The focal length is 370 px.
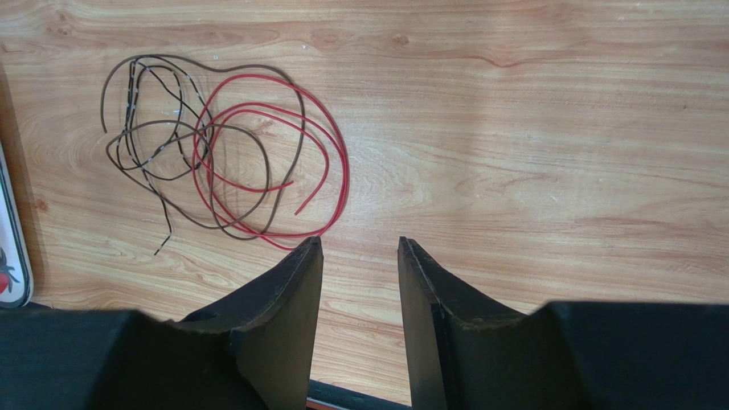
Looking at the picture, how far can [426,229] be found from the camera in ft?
0.796

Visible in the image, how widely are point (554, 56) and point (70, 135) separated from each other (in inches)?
14.99

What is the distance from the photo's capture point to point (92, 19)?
282 millimetres

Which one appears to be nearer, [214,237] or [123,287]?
[214,237]

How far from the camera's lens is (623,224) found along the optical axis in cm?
20.7

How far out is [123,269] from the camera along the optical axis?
13.41 inches

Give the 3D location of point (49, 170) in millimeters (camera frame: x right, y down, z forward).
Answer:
(-289, -31, 338)

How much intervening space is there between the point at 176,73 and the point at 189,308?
19.9 centimetres

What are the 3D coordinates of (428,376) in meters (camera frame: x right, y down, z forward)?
(0.015, 0.037, 0.079)

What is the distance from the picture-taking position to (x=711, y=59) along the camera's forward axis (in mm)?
178

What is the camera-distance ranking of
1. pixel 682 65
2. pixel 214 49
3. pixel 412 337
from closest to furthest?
1. pixel 412 337
2. pixel 682 65
3. pixel 214 49

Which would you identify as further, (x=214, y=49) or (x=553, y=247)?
(x=214, y=49)

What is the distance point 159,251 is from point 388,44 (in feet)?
0.842

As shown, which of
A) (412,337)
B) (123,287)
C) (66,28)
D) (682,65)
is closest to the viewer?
(412,337)

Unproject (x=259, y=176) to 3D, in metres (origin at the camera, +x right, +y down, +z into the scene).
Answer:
(-0.074, -0.020, 0.271)

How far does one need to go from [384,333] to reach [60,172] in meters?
0.326

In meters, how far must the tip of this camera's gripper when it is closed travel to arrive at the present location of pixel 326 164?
0.114

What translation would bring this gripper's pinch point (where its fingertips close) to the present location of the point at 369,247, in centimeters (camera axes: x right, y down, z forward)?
(0.8, 1.4, 10.9)

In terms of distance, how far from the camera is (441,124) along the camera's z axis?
22.4 cm

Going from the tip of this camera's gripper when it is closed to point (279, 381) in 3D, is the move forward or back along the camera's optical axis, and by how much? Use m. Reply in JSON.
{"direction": "back", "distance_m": 0.073}

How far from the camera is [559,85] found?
0.200m

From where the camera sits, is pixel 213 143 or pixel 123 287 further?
pixel 123 287

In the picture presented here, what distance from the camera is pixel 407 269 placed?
0.113 metres

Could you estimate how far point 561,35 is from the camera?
0.636 feet

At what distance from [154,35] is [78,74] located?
0.087 m

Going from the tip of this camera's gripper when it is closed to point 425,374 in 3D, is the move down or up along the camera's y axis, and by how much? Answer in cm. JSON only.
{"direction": "down", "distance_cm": 2.2}

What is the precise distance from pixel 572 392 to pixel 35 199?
46.4 cm
